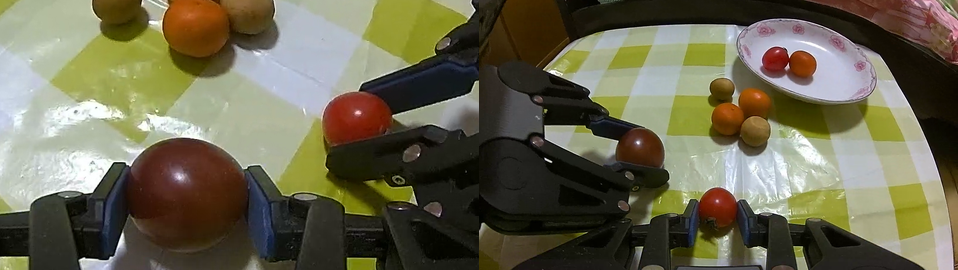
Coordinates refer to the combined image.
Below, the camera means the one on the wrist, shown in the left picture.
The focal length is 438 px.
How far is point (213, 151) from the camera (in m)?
0.139
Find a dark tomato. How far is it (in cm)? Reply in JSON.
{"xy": [186, 195], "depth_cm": 12.8}
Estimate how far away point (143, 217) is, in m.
0.132
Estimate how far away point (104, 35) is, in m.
0.219
